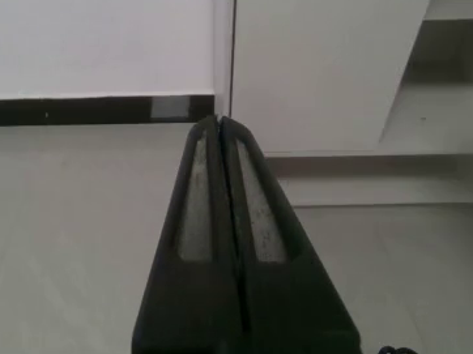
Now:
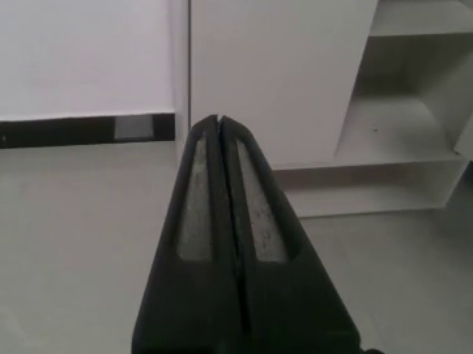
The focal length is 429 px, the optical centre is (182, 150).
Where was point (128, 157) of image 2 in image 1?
[167, 138]
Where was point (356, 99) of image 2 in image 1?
[404, 86]
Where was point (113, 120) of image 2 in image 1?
[150, 100]
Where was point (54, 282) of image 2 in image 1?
[93, 257]
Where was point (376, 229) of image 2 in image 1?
[419, 221]
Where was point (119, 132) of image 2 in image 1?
[155, 112]
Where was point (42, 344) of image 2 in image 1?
[81, 315]
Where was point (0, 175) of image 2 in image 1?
[43, 151]
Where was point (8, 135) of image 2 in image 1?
[51, 112]
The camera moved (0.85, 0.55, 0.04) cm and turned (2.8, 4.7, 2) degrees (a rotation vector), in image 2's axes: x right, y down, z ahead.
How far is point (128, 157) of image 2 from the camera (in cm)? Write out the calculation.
Match in image 1: (167, 138)
Lens distortion: small
Corrected for the turn = (167, 138) rotated by (-2.8, -4.7, -2) degrees = (132, 160)
Disparity in x = 132 - 128 = 4 px, too small to triangulate
Depth ≈ 98.6 cm
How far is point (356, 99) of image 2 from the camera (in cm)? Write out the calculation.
Match in image 1: (404, 86)
Lens distortion: small
Corrected for the turn = (404, 86) rotated by (-2.8, -4.7, -2) degrees = (358, 103)
Disparity in y = 103 - 99 = 4 px, too small to triangulate
Depth ≈ 89.3 cm
